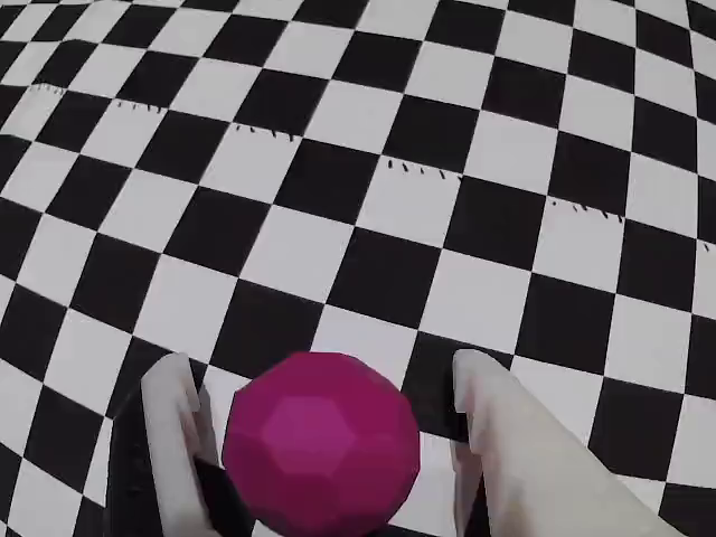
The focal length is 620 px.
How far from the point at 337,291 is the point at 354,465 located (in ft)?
0.16

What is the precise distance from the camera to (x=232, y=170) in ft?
0.46

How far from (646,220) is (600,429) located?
2.04 inches

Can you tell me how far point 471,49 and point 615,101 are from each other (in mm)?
42

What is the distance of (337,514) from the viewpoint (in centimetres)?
8.6

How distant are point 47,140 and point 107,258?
0.05 meters

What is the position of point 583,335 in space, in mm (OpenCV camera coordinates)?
(39, 15, 125)

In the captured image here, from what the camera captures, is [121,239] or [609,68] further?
[609,68]

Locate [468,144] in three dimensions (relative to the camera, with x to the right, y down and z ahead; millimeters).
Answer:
(16, -29, 145)

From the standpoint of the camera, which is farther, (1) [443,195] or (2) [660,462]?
(1) [443,195]

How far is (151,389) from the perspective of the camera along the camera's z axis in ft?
0.34

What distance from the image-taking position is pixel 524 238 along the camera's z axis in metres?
0.14

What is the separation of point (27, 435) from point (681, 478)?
149mm

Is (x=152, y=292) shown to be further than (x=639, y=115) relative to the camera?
No

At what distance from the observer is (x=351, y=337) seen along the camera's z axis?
0.12 meters

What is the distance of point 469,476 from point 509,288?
0.04 m

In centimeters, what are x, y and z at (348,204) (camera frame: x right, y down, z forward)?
(-1.2, -1.3, 13.8)

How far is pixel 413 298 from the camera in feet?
0.42

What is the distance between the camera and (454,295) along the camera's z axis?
0.13 m

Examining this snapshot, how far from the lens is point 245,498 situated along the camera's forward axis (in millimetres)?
89

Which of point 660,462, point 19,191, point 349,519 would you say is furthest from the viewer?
point 19,191

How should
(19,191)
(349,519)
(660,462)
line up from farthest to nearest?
(19,191) > (660,462) > (349,519)

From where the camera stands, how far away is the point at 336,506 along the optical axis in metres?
0.09
